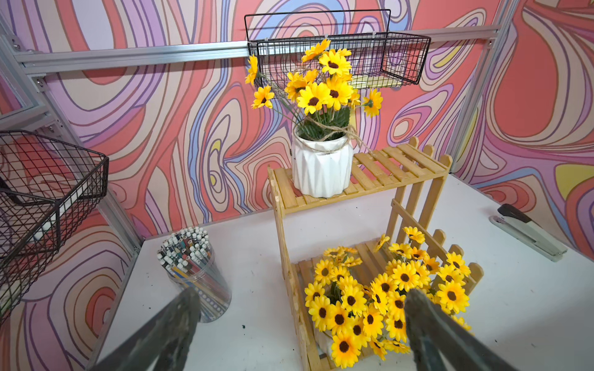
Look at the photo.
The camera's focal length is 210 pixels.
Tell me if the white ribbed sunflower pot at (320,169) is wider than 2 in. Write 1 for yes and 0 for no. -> 1
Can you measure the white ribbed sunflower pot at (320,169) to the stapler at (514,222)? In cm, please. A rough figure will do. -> 65 cm.
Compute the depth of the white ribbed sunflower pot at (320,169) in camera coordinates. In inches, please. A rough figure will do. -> 11 in.
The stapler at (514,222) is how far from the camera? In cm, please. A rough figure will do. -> 57 cm.
